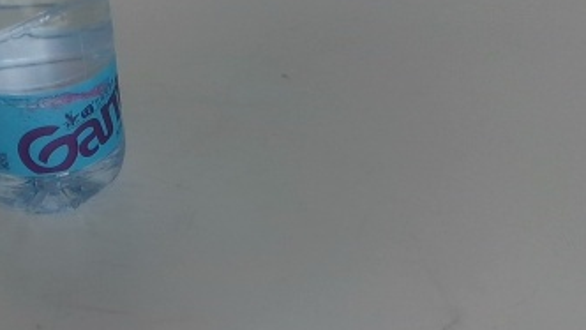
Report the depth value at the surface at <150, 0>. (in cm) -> 49.8 centimeters
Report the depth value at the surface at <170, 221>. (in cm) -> 33.5 centimeters
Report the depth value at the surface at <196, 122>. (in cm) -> 39.6 centimeters
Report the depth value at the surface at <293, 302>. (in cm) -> 30.4 centimeters
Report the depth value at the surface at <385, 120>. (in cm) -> 40.7 centimeters
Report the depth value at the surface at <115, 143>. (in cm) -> 32.7 centimeters
